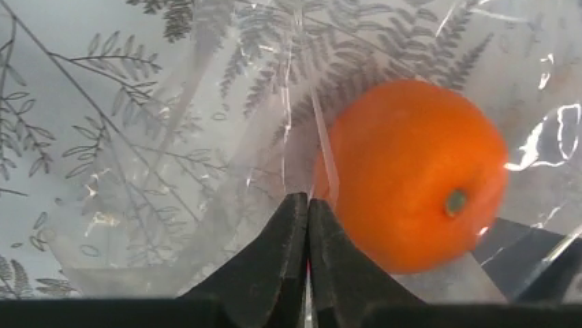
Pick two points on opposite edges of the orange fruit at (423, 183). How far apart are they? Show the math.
Real size ~ 7.1 cm
Edge pixels: (348, 108), (478, 237)
Size in pixels = sqrt((478 - 348)**2 + (237 - 108)**2) = 183 px
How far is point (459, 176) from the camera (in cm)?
18.5
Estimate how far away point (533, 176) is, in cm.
29.5
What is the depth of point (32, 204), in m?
0.180
